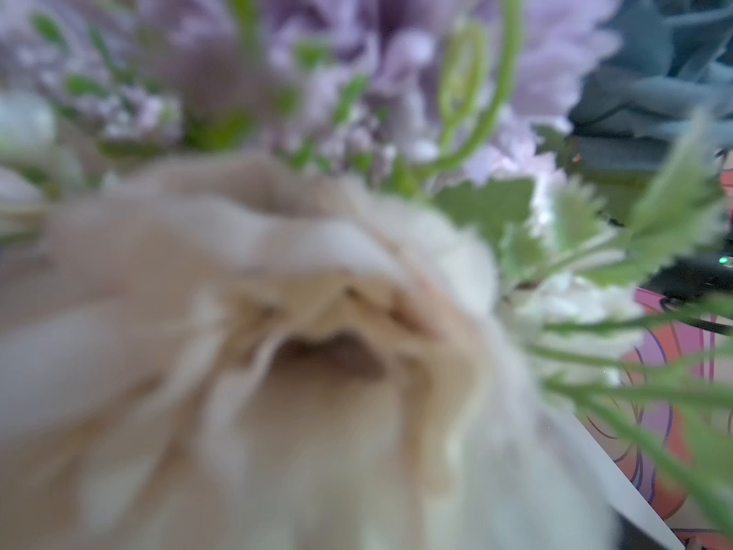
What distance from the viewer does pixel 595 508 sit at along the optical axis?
0.228 feet

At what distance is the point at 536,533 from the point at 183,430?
7.5cm

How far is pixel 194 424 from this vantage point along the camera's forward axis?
0.185ft

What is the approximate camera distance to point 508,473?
0.233ft

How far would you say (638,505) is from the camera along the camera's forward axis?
1.736ft

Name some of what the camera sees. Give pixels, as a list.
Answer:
- cream rose [238,333]

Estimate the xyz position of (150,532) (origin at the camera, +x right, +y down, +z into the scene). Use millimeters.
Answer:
(-36, 40, 49)

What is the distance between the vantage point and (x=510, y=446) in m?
0.073

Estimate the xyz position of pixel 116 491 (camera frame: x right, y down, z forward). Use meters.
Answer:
(-0.043, 0.034, 0.050)

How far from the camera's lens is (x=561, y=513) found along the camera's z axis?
7.3 cm

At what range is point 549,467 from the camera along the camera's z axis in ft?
0.261

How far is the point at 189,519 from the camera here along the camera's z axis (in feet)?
0.166
